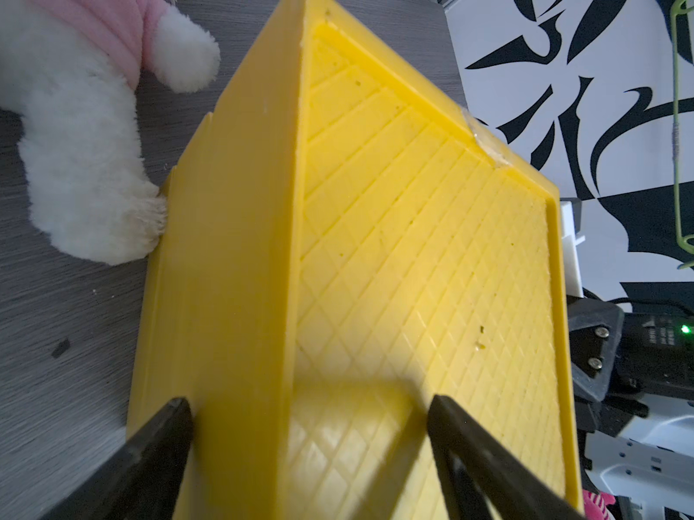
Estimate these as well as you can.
How long is a straight line from the fingertips to the white plush toy?
21.5 cm
